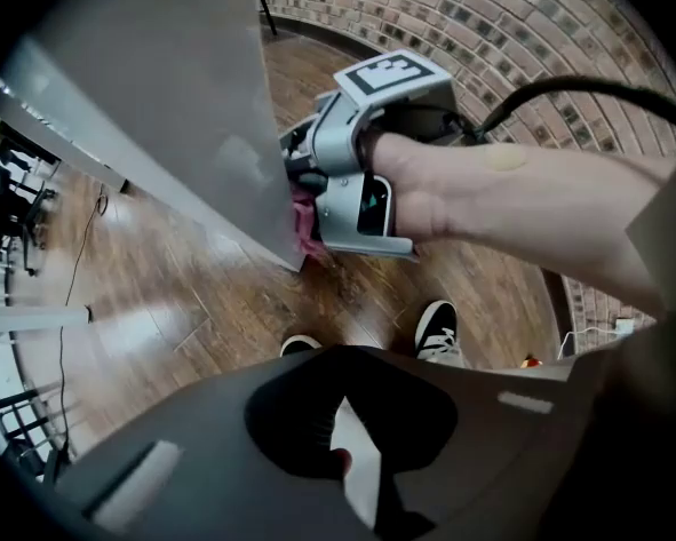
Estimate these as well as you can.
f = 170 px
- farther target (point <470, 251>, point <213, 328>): Point <470, 251>
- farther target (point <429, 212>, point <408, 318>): Point <408, 318>
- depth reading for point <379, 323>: 0.40 meters
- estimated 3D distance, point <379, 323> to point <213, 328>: 0.40 meters
